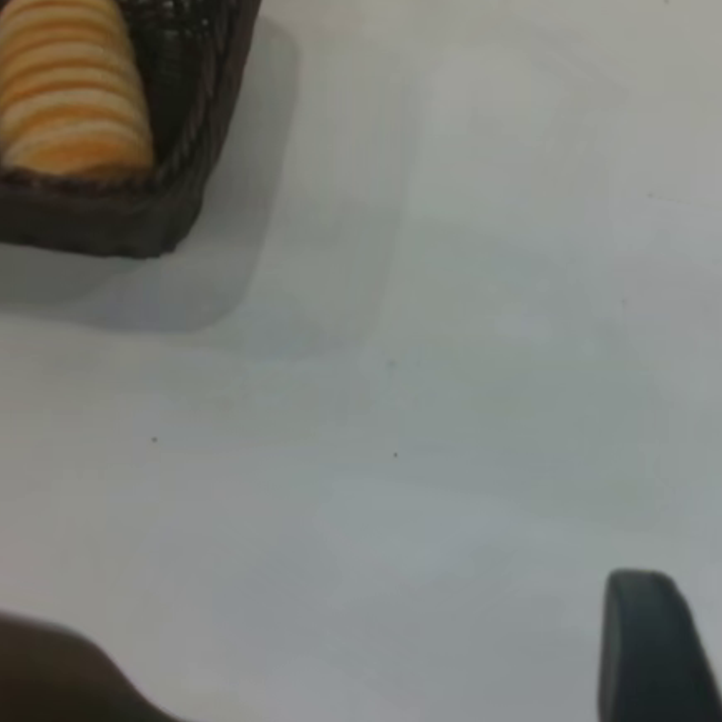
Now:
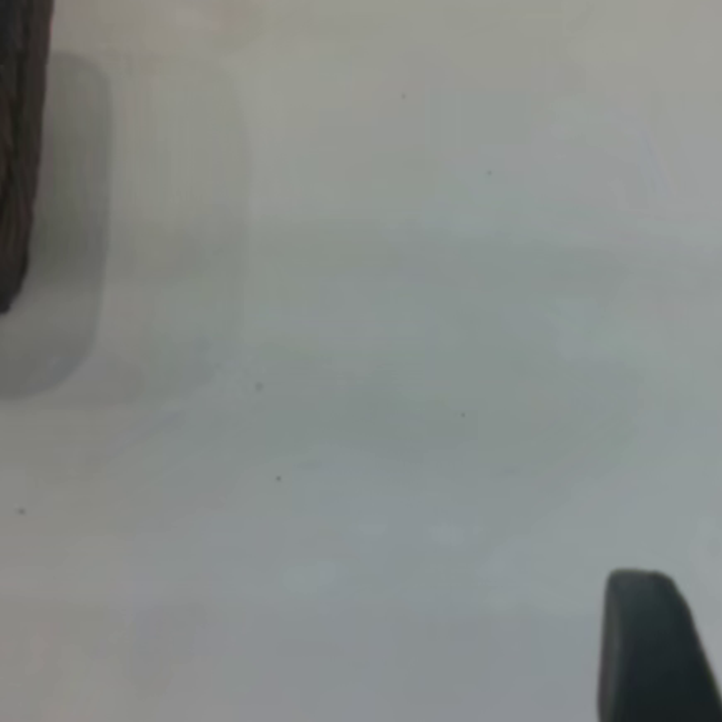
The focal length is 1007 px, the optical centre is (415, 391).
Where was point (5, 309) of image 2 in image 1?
[171, 250]
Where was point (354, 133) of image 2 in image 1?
[526, 136]
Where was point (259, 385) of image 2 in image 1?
[395, 364]
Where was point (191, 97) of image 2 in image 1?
[376, 77]
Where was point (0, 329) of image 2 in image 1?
[163, 267]
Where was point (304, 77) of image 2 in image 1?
[487, 74]
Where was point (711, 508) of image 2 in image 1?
out of view
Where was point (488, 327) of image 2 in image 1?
[628, 347]
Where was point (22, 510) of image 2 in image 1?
[155, 440]
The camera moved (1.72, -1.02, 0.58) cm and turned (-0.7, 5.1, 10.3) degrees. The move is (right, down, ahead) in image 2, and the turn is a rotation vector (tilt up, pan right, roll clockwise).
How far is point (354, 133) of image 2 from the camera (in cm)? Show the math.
Match in image 1: (526, 136)
Lens distortion: small
Corrected for the turn = (526, 136) rotated by (0.7, -5.1, -10.3) degrees = (388, 116)
Disparity in x = 388 - 354 = 34 px
Pixels from centre = 388 - 415 = -27 px
Depth = (focal length * move right - pixels from centre * move ahead) / disparity = (1007 * 1.72 - (-27) * 0.58) / 34 = (1732.04 - (-15.66)) / 34 = 1747.7 / 34 = 51.4 cm
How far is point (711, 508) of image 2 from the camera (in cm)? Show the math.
Match in image 1: out of view, so can't triangulate
Depth ~ 44.2 cm
